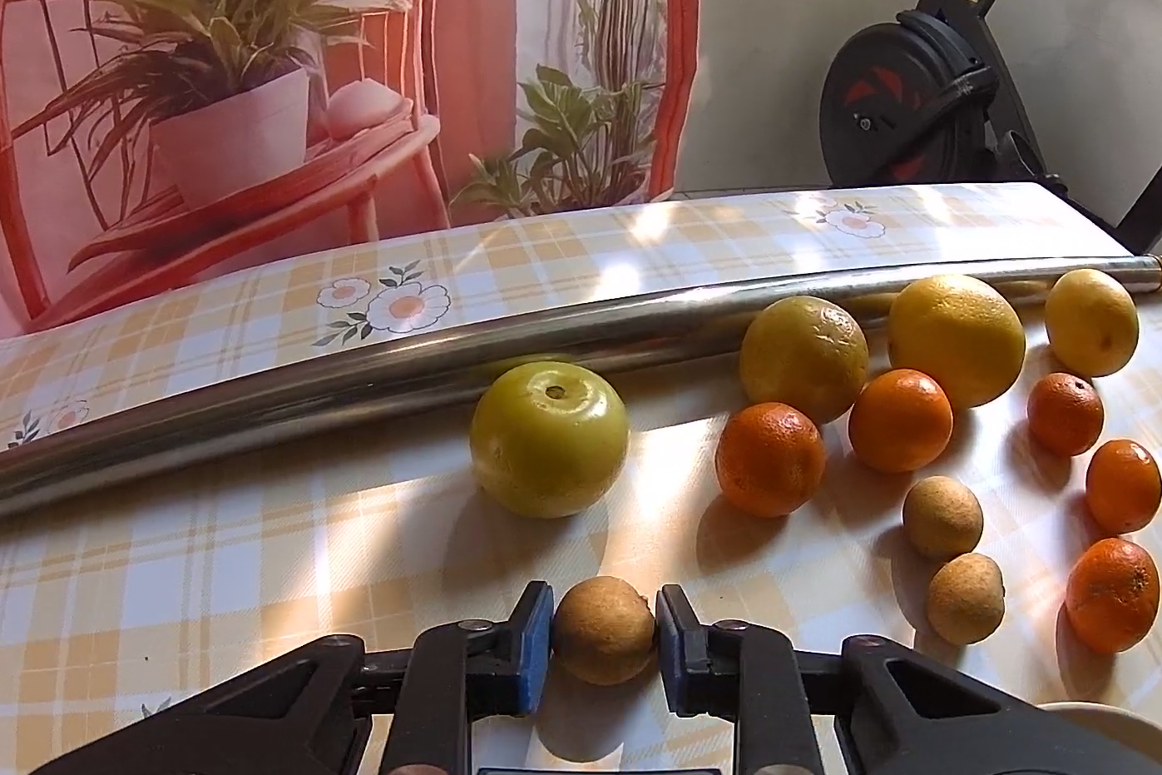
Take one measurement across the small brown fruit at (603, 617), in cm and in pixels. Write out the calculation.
True size ≈ 2.7 cm
Edge pixels: (602, 576), (605, 687)
Size in pixels = √((605 - 602)² + (687 - 576)²) = 111 px
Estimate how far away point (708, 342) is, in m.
0.229
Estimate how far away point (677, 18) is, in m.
0.720
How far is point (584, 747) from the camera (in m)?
0.145
